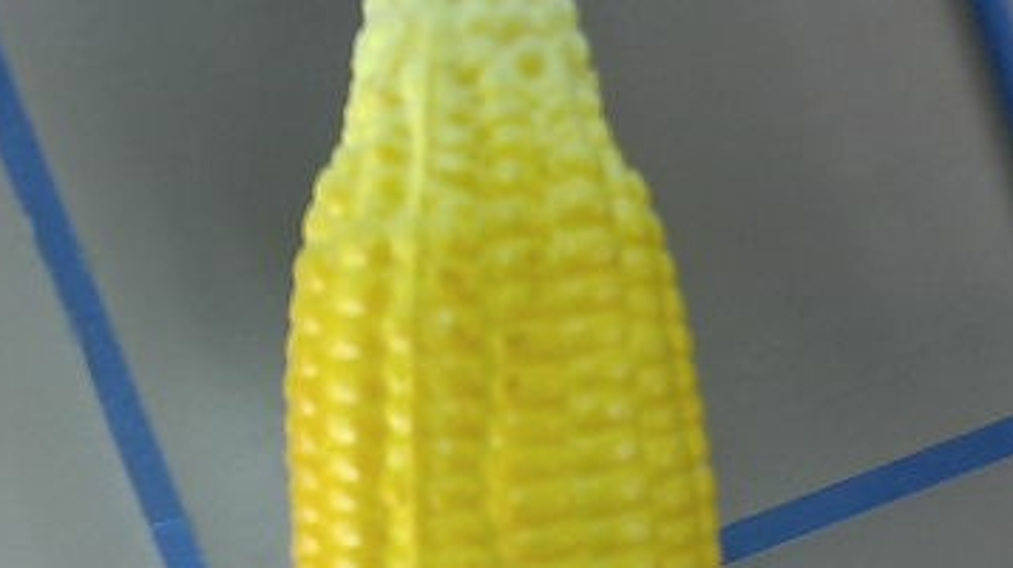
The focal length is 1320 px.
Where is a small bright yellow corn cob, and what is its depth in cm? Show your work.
Location: (503, 498)
Endpoints: (289, 460), (703, 447)
Span in the image = sqrt((703 - 289)^2 + (460 - 447)^2) = 414 px
True span: about 4.3 cm
Distance = focal length * true span / span in the image = 1320 * 4.3 / 414 = 13.7 cm
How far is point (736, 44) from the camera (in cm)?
33.1
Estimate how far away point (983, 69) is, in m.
0.334
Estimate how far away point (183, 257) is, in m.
0.331
